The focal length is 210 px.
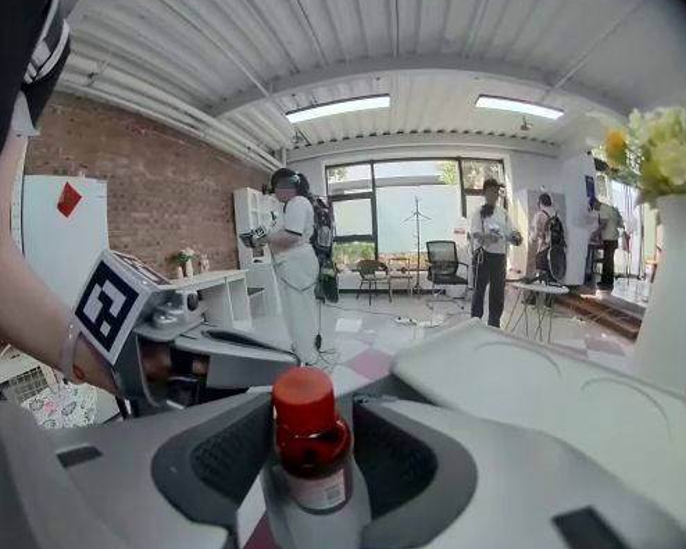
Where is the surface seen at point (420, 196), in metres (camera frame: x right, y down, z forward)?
(1.478, -1.472, 3.861)

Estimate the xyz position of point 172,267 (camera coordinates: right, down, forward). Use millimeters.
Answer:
(-1921, -107, 1928)

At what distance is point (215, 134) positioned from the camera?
2.173 m

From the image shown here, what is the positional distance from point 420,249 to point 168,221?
3.959m

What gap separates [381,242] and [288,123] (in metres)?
2.665

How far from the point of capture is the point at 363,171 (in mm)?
3956

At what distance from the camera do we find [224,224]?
2818 mm

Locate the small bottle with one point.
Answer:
[313,446]

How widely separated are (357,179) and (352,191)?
0.803 feet

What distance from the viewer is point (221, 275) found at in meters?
2.082

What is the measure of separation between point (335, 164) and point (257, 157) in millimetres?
1572

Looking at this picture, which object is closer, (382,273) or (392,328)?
(392,328)

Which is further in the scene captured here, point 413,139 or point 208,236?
point 413,139

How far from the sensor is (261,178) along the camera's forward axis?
384.8 centimetres

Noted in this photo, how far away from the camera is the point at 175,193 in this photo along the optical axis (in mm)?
1932

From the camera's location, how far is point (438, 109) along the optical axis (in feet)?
8.732

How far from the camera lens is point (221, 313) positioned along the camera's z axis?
7.442 ft

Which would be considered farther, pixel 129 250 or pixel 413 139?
pixel 413 139
